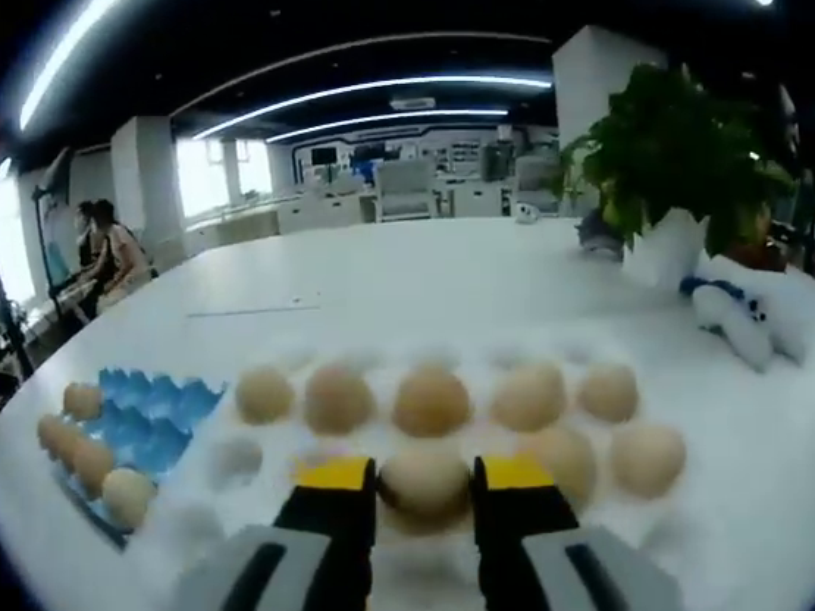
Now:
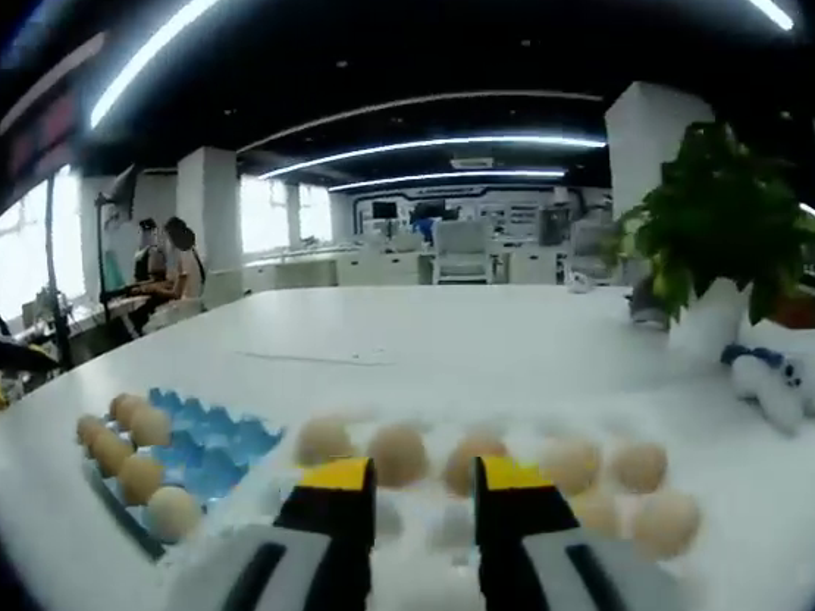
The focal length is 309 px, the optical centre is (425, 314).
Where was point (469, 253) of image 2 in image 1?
[411, 191]
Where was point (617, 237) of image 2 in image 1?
[563, 167]
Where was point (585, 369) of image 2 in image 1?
[536, 296]
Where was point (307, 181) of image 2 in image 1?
[243, 135]
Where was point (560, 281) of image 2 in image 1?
[506, 214]
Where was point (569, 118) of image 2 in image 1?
[513, 58]
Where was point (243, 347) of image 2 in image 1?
[185, 310]
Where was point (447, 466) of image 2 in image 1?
[395, 405]
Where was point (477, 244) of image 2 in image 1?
[420, 183]
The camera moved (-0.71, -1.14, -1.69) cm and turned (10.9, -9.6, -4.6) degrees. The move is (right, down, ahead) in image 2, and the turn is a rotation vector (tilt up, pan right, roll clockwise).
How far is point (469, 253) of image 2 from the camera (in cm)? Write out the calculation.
Match in image 1: (411, 191)
Lens distortion: small
Without the rotation = (411, 191) rotated by (-10.9, 9.6, 4.6) degrees = (470, 256)
Disparity in y = 256 - 253 = 3 px, too small to triangulate
Depth by eye: about 246.7 cm
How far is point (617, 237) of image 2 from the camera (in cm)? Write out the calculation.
Match in image 1: (563, 167)
Lens distortion: too large to triangulate
Depth by eye: about 46.5 cm
